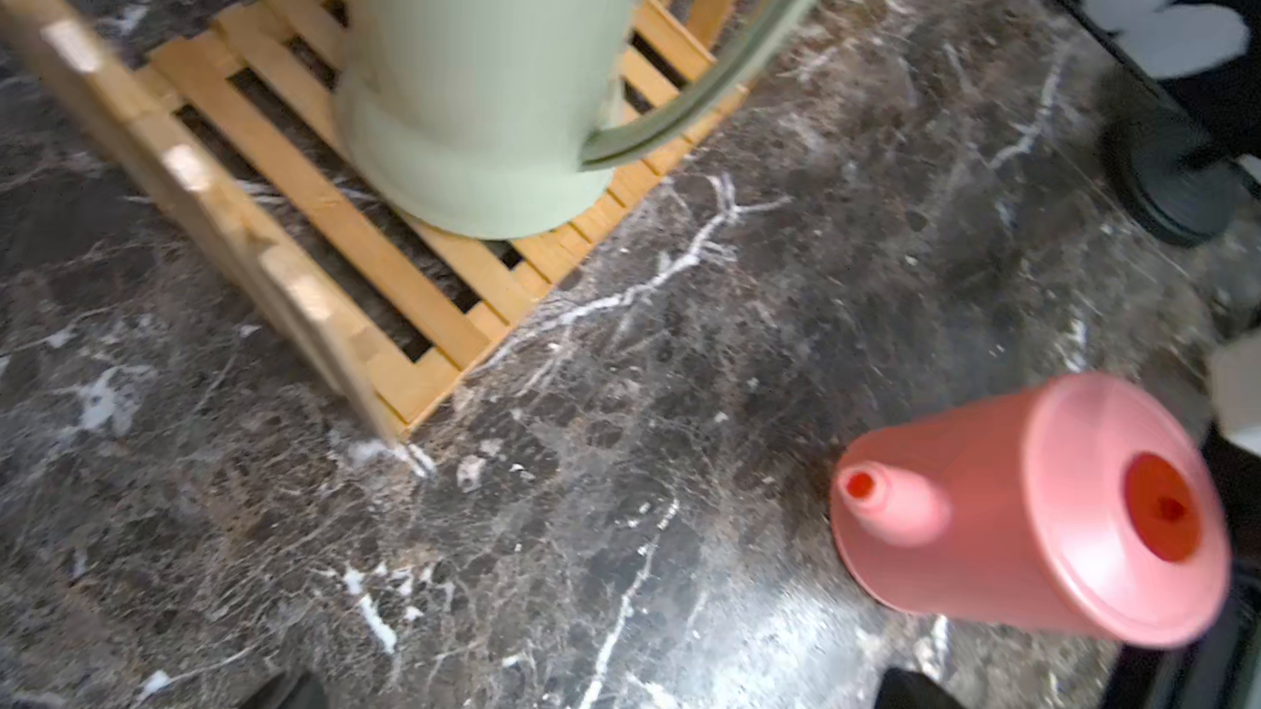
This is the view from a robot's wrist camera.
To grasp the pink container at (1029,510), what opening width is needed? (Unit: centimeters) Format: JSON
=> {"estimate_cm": 9.2}
